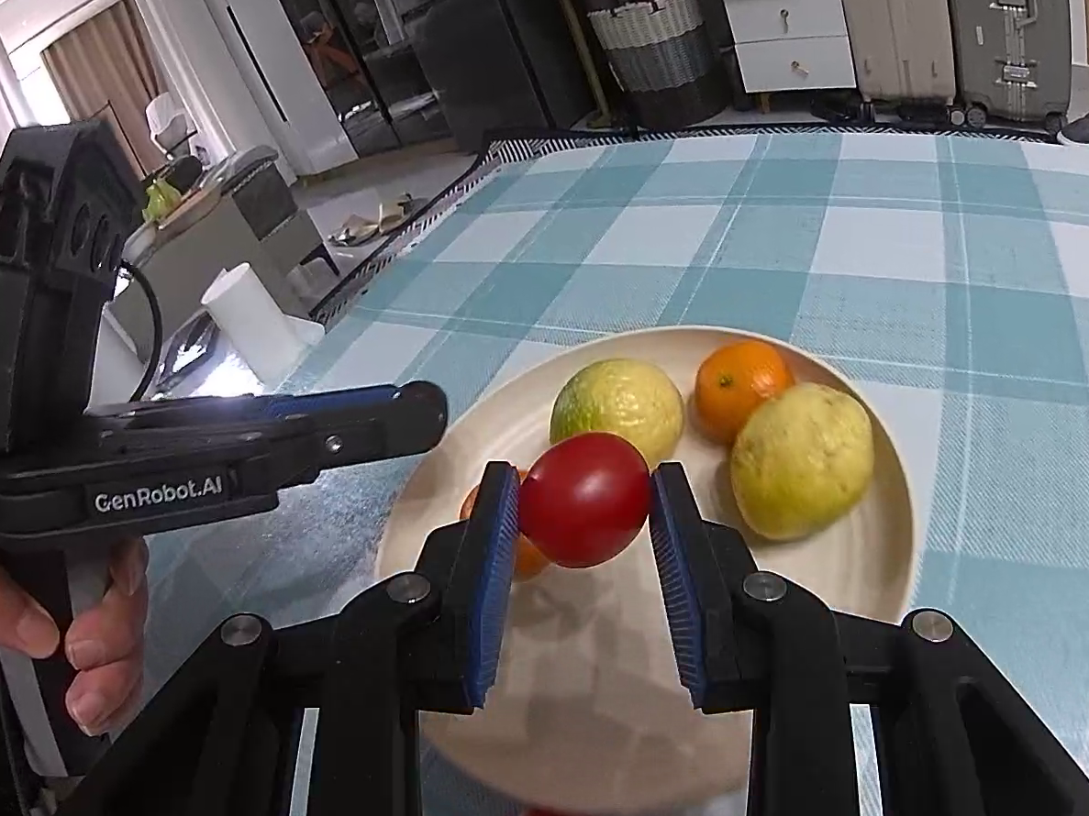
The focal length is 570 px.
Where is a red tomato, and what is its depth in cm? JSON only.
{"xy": [587, 497], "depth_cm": 11.2}
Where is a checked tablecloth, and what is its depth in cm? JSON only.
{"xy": [1062, 296], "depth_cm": 20.6}
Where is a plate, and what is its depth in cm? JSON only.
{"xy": [895, 518], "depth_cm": 15.2}
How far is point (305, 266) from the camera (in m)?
1.640
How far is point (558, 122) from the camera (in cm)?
193.1
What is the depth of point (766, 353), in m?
0.204
